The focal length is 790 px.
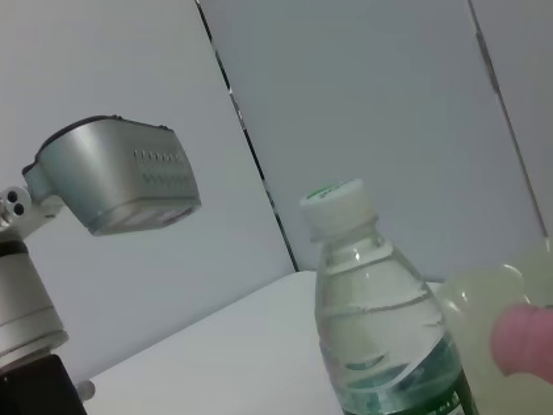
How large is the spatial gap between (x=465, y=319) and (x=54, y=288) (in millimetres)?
468

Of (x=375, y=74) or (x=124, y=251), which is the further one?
(x=124, y=251)

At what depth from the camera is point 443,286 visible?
0.568 m

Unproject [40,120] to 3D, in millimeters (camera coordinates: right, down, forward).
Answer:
(-248, -92, 834)

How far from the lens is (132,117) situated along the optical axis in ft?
2.884

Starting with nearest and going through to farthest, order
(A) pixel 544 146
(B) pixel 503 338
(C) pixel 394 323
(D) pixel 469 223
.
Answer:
(C) pixel 394 323, (B) pixel 503 338, (A) pixel 544 146, (D) pixel 469 223

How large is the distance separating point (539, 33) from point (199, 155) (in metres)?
0.463

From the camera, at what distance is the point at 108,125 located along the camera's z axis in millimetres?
342

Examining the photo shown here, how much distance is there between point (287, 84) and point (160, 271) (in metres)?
0.253

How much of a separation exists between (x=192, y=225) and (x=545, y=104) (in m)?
0.461

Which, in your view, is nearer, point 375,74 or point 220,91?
point 375,74

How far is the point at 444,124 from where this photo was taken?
656 millimetres

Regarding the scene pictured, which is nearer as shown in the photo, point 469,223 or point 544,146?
point 544,146

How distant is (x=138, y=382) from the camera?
2.555 ft

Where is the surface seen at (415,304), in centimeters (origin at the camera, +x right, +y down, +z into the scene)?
(6.1, 4.3, 35.4)

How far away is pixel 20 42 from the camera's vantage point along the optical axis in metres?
0.824

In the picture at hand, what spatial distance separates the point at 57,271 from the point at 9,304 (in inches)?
19.80

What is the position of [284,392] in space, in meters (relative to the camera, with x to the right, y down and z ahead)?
(0.006, 0.144, 0.629)

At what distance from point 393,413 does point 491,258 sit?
0.353 m

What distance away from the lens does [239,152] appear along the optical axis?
3.081 feet

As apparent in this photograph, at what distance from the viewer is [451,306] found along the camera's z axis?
1.813 feet

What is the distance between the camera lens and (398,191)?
744 millimetres

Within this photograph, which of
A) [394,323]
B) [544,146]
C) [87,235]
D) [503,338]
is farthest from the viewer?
[87,235]
